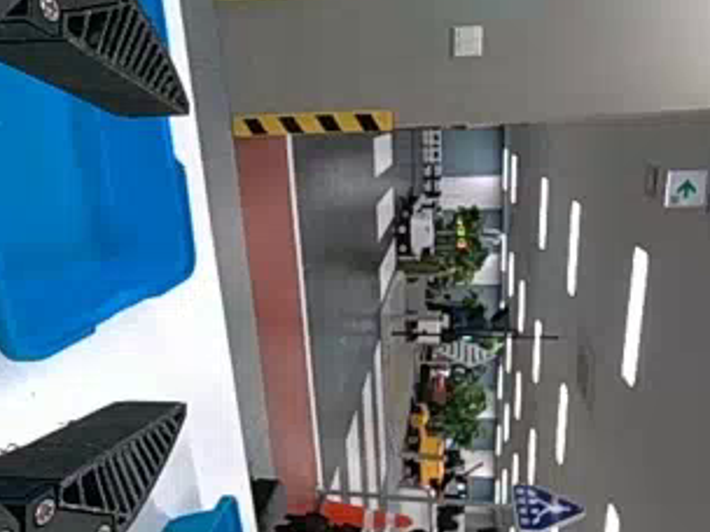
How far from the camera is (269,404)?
3.132 m

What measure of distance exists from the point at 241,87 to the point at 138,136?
6.926ft

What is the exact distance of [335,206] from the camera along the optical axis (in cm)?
477.4

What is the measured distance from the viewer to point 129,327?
55.5cm

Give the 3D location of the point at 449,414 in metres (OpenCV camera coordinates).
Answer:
(2.116, 3.305, 11.226)

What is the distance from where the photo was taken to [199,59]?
2.226 meters

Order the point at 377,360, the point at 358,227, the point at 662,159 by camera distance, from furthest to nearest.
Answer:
the point at 377,360 > the point at 358,227 > the point at 662,159

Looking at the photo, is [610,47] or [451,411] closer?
[610,47]

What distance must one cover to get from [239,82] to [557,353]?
6639 millimetres

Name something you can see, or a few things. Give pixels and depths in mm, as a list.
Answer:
- green-arrow sign (687, 190): 3019 mm

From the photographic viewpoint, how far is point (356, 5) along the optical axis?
2251 millimetres

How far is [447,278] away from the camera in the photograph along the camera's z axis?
31.509 ft

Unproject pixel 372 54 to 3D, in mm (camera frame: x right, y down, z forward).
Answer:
(82, -969, 2293)

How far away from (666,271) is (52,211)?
13.783ft

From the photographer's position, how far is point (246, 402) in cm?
271.1

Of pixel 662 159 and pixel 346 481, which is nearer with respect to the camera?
pixel 662 159

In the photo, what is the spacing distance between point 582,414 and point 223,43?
593.9 centimetres

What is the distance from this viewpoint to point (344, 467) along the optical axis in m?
4.971
